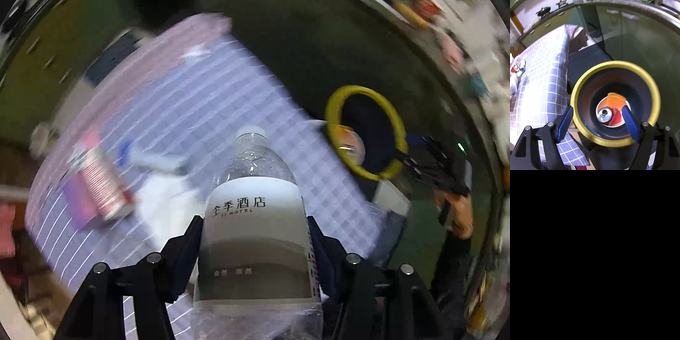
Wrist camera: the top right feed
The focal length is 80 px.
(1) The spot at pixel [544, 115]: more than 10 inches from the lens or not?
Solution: No
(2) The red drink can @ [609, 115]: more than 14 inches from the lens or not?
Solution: No
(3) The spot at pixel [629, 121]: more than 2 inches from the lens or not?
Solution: Yes
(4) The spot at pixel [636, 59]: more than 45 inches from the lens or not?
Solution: No
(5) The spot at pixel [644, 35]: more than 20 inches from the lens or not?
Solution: No
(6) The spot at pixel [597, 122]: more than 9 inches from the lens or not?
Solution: Yes
